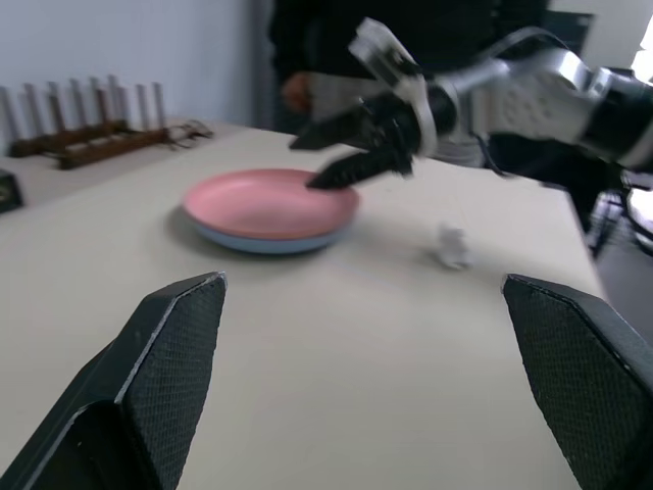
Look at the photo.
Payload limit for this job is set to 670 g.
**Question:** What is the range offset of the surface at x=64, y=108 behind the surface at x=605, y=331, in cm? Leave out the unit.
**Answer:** 60.1

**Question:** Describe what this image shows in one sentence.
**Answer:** A robot arm with a dark gripper reaches over a pink plate stacked on a light blue one on a white table, with a wooden rack at the back left and a person standing behind.

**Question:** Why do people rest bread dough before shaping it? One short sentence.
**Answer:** Resting relaxes the gluten so the dough stretches without springing back.

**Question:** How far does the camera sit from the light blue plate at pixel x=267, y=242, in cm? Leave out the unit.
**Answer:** 36.6

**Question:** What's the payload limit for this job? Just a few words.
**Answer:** 670 g

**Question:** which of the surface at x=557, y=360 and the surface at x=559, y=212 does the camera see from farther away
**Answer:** surface at x=559, y=212

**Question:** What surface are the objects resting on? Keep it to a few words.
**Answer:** A white tabletop

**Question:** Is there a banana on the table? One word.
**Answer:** No

